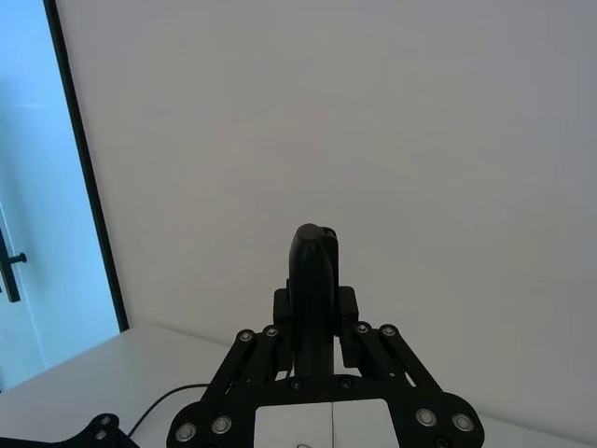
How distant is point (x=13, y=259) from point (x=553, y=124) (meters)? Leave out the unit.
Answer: 1.55
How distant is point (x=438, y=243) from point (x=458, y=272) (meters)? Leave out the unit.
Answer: 0.04
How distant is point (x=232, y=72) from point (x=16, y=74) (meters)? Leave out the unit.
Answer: 0.75
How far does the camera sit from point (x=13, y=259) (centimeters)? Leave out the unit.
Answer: 126
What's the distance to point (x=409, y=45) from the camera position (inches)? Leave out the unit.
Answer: 17
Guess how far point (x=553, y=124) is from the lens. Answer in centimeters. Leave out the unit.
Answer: 38
